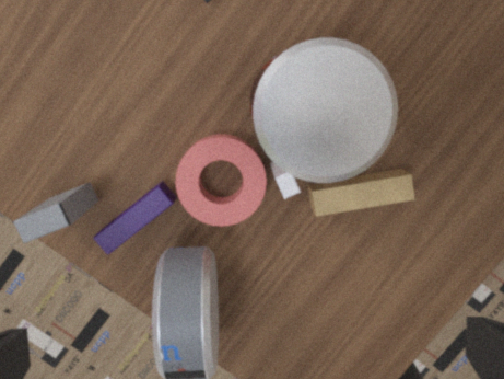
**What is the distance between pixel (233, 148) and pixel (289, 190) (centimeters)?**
5

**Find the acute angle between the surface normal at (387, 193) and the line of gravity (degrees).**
0

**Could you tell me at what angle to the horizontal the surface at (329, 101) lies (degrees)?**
0

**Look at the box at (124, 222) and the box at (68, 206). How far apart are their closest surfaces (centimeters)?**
2

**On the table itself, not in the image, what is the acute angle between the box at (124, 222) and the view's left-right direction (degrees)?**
38

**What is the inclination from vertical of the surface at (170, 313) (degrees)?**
65

